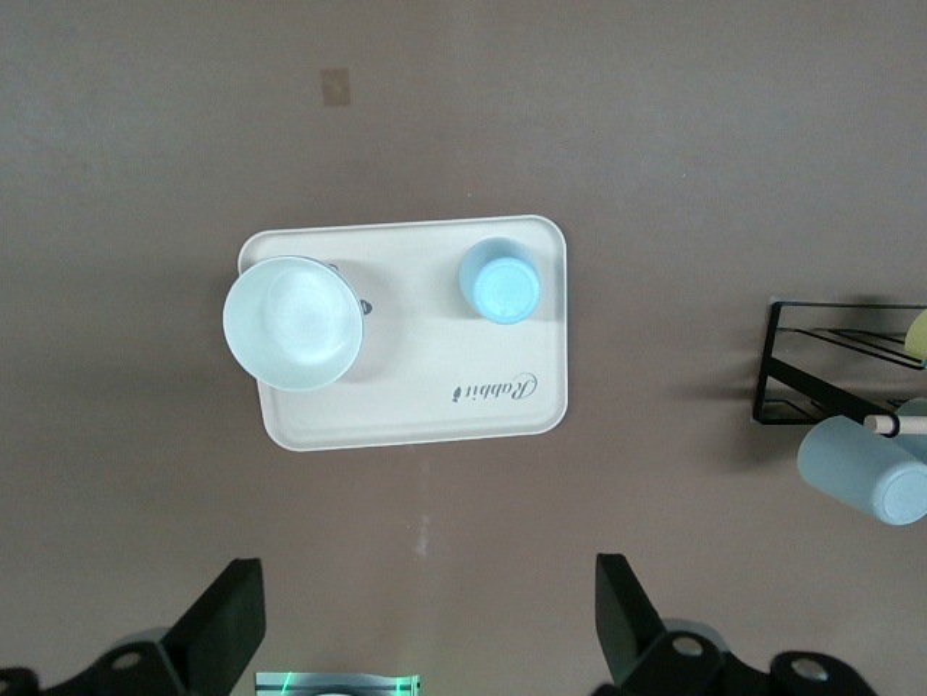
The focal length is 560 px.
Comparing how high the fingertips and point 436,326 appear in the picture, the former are lower.
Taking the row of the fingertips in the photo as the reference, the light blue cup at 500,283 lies above it.
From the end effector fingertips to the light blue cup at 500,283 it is 31.6 centimeters.
